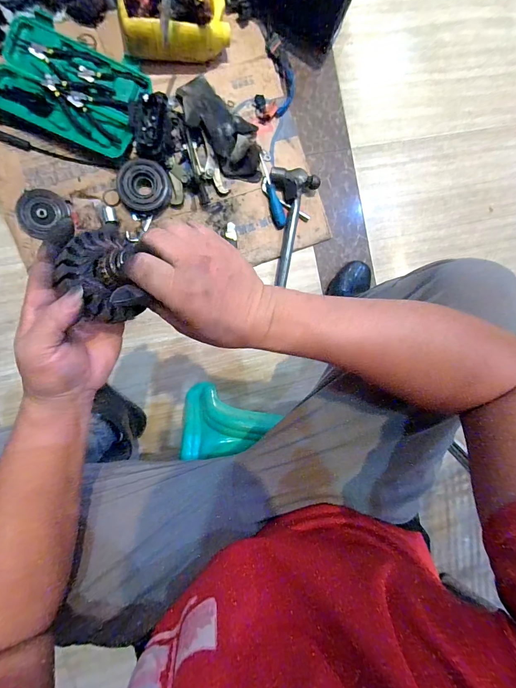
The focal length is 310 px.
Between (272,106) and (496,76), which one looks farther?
(496,76)

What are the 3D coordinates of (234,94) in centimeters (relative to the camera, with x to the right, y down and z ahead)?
(-5.3, -59.9, 70.7)

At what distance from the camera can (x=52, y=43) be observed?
649 millimetres

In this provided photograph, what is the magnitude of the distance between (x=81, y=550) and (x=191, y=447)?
23.8 centimetres

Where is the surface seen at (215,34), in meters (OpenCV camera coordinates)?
(-0.088, -0.664, 0.626)

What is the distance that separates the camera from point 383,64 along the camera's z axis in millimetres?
826

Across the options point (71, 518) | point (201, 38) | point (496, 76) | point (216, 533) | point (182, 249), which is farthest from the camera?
point (496, 76)

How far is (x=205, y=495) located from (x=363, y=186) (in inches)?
31.23

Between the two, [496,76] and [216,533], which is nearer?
[216,533]

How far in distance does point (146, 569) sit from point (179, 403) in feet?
1.340

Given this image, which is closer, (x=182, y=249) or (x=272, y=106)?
(x=182, y=249)

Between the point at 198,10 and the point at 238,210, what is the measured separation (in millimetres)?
379

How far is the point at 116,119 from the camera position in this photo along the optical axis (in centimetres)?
67.1

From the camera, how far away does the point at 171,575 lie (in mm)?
380

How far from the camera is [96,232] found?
27.3 centimetres

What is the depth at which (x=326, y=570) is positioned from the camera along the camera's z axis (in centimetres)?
36.2

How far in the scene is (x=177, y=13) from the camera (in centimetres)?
59.1

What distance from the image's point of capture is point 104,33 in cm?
66.4

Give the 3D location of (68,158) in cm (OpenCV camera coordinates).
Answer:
(-42.1, -42.0, 68.6)

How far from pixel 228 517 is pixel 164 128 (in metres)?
0.734

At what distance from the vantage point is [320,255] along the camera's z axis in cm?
77.9

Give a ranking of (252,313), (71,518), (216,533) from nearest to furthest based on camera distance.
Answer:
(252,313), (71,518), (216,533)

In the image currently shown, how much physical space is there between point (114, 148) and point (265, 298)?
65.7 centimetres
